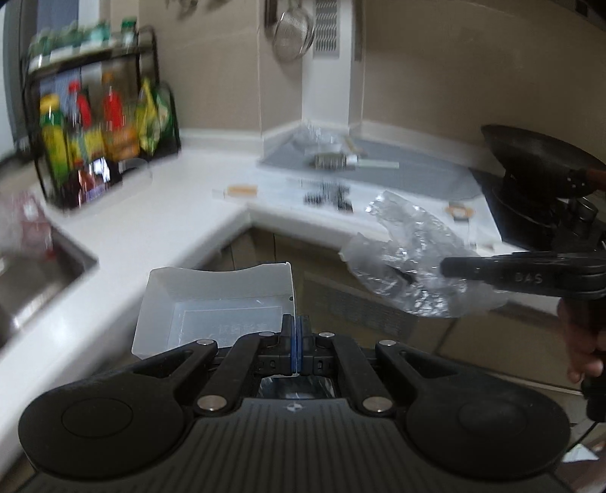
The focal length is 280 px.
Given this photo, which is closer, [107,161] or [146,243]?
[146,243]

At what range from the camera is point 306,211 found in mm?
440

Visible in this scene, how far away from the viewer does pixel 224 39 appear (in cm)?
53.5

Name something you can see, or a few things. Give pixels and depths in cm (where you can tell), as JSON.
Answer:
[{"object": "white tray", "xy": [216, 303], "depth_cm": 18.6}, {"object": "black pan", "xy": [538, 159]}, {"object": "counter", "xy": [159, 212], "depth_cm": 46.6}]

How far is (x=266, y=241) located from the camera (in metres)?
0.53

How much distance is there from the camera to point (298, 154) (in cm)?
66.3

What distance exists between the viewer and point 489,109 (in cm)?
63.7

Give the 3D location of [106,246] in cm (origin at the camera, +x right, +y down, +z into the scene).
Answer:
(-30.9, -0.9, 38.5)

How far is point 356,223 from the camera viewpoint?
1.351 feet

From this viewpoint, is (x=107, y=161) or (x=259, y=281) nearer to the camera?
(x=259, y=281)

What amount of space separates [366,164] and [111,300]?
0.58m

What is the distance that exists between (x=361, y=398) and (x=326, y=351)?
42mm

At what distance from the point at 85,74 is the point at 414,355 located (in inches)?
35.96

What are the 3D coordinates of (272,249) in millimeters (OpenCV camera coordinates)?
(-47, -5, 538)

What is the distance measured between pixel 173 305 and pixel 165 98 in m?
0.73

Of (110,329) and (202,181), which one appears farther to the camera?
(202,181)

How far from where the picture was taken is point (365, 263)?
234 millimetres

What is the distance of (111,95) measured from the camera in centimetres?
51.5
